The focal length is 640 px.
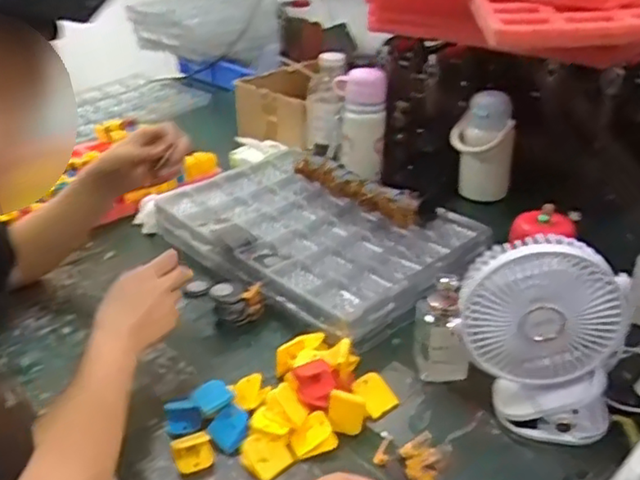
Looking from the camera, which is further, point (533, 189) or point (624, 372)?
point (533, 189)

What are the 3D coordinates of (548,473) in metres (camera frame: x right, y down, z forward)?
(0.231, 0.235, 0.642)

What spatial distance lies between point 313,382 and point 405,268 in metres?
0.253

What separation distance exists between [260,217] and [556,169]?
49.9 centimetres

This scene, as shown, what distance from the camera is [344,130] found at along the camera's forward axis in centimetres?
109.2

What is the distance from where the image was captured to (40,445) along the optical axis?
47.4 centimetres

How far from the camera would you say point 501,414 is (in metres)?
0.648

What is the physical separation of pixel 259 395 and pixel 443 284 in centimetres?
22.5

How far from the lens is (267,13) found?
171.3 cm

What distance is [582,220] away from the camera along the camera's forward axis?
1.021 metres

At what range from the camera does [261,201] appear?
1.026 meters

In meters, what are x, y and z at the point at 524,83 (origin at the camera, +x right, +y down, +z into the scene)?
(0.351, -0.268, 1.095)

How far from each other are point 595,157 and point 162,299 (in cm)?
66.3

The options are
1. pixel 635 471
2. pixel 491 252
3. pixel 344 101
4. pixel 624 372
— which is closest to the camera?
pixel 635 471

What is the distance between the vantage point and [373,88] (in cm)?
106.0

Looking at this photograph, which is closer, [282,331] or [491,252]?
[491,252]

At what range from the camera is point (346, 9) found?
1676mm

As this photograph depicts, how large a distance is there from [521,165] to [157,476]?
0.863m

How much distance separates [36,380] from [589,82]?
864mm

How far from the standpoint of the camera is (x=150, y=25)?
184.0cm

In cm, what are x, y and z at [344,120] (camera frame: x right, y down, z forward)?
(4.3, -20.3, 108.5)

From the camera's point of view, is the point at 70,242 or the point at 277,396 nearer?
the point at 277,396

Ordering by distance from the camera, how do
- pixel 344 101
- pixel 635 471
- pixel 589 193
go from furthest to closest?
pixel 344 101, pixel 589 193, pixel 635 471
